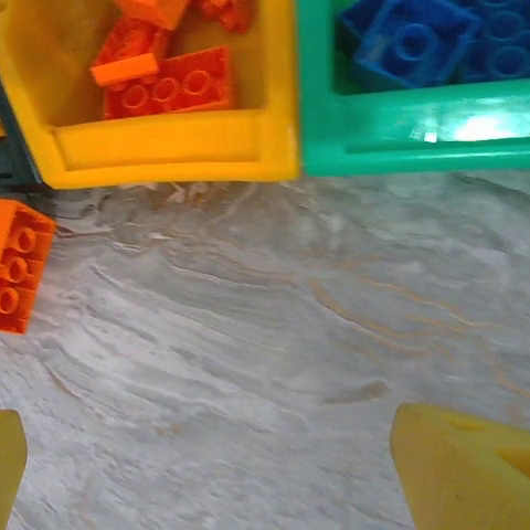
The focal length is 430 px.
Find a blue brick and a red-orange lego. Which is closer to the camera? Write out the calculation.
Blue brick: pixel (416, 41), depth ~ 16.5 cm
Red-orange lego: pixel (14, 237), depth ~ 21.2 cm
Compare the depths: 16.5 < 21.2
Closer to the camera: blue brick
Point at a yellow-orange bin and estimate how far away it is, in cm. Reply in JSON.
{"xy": [43, 43], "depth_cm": 18.6}
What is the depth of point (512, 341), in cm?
15.6
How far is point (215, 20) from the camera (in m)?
0.228
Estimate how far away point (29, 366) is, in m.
0.220
